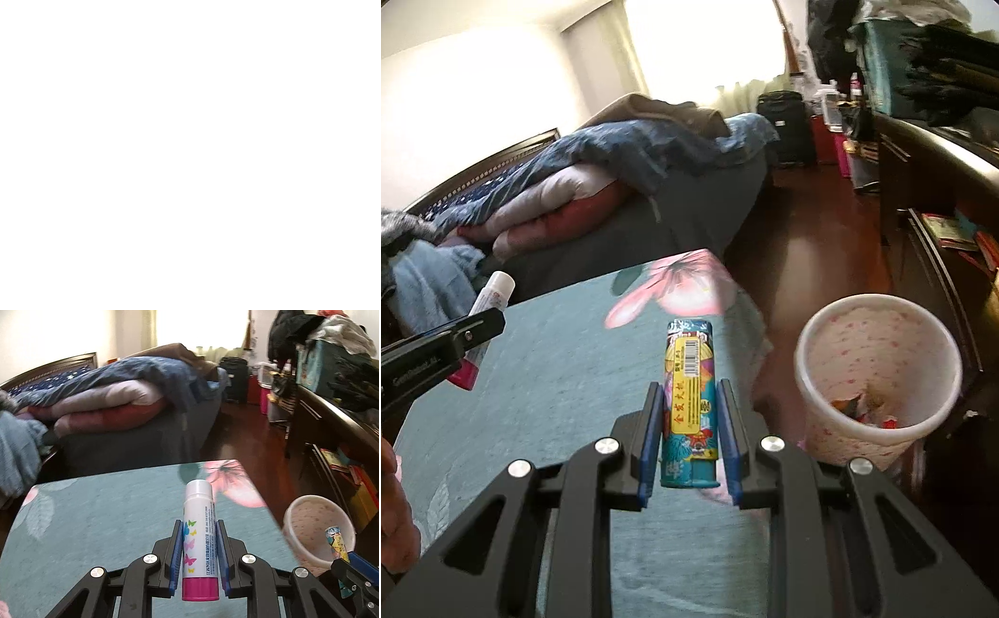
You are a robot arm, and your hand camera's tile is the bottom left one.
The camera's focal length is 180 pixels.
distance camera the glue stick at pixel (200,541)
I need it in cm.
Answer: About 9.7 cm
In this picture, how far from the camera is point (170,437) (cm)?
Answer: About 60.5 cm
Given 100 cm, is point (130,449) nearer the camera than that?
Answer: Yes
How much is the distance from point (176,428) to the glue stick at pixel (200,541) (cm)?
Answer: About 54.8 cm
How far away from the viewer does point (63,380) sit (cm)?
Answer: About 151.0 cm
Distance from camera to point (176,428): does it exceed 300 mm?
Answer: Yes
